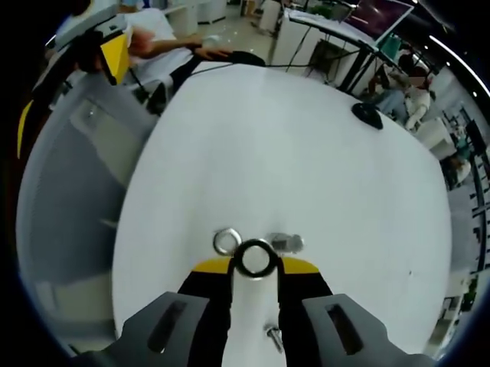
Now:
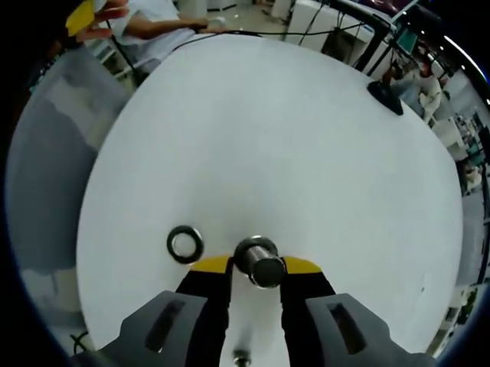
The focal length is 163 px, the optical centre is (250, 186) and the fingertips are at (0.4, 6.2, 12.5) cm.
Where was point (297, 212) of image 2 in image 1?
[295, 220]
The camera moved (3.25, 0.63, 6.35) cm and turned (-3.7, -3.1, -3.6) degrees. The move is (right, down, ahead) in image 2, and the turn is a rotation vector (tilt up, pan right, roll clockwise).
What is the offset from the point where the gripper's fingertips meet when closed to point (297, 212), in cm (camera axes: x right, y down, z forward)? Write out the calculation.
Match in image 1: (295, 220)
Lens distortion: too large to triangulate
Depth: about 14.3 cm
Right of the camera: about 4.3 cm
Down from the camera: about 2.4 cm
Offset = (right, down, depth) - fingertips = (4.3, 2.4, 14.3) - (0.4, 6.2, 12.5) = (3.9, -3.8, 1.8) cm
Between the fingers? no
